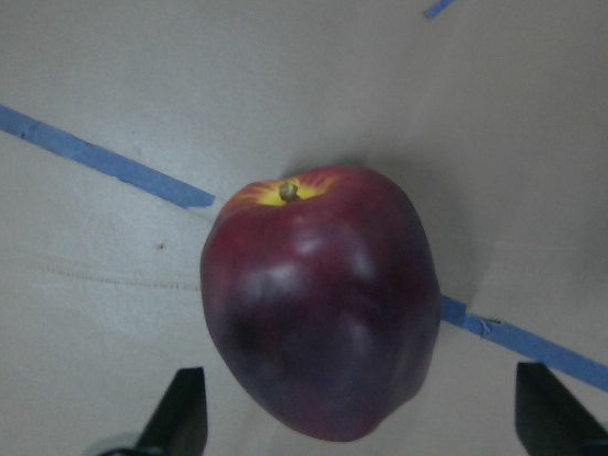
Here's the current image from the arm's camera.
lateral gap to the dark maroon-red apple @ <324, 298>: left by 1 centimeter
